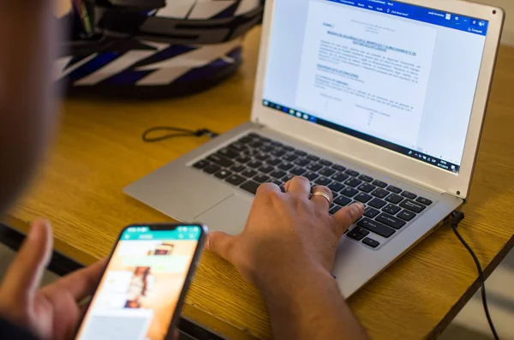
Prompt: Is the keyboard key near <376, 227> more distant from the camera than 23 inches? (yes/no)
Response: Yes.

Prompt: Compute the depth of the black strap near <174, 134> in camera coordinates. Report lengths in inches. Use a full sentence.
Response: Looking through the camera, the black strap near <174, 134> is about 51 inches away.

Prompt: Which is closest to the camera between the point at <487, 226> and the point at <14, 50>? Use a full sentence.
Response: Of the point at <487, 226> and the point at <14, 50>, nearest the camera position is the point at <14, 50>.

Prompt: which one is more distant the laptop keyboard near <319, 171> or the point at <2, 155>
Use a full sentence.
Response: Comparing how far the laptop keyboard near <319, 171> and the point at <2, 155> are from the camera, the farther is the laptop keyboard near <319, 171>.

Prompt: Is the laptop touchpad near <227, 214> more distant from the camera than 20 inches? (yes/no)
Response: Yes.

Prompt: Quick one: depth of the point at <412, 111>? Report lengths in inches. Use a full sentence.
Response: Along the camera's viewing axis, the point at <412, 111> is 44 inches out.

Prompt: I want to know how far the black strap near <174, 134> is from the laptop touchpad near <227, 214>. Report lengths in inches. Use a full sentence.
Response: The estimated distance from the laptop touchpad near <227, 214> to the black strap near <174, 134> is 9 inches.

